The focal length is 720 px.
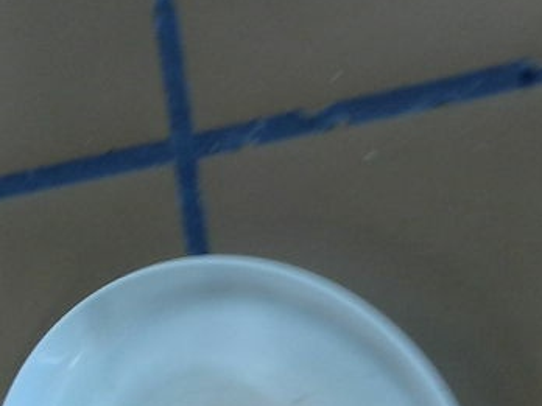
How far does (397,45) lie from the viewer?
26.3cm

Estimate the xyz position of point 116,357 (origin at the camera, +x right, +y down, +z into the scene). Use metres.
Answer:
(-0.061, 0.061, 0.282)

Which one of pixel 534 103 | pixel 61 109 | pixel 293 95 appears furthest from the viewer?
pixel 61 109

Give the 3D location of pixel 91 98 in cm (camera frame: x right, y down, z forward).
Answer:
(-7.4, -4.3, 29.4)

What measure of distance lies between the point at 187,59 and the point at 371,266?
0.354 feet

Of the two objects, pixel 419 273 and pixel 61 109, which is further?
pixel 61 109

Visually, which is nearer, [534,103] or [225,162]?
[534,103]

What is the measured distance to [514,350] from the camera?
9.71 inches

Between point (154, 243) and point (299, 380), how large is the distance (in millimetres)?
78

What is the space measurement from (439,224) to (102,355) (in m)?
0.139

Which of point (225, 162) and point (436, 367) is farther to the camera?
point (225, 162)

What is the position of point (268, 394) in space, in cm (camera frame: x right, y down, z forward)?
(-0.1, 7.1, 26.7)

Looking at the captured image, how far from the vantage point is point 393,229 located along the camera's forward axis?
0.260 m

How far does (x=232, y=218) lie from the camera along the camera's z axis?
0.276 metres

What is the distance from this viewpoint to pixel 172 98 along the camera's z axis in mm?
285

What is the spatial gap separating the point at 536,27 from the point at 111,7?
163 millimetres

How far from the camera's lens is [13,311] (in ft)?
0.983

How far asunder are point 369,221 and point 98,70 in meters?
0.127

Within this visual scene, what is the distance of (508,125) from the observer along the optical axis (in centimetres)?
25.2

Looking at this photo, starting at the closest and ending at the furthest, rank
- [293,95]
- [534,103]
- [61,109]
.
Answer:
1. [534,103]
2. [293,95]
3. [61,109]

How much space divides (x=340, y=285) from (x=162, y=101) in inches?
3.97

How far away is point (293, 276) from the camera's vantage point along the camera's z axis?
0.818 feet

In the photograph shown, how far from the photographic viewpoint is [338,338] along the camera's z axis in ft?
0.843
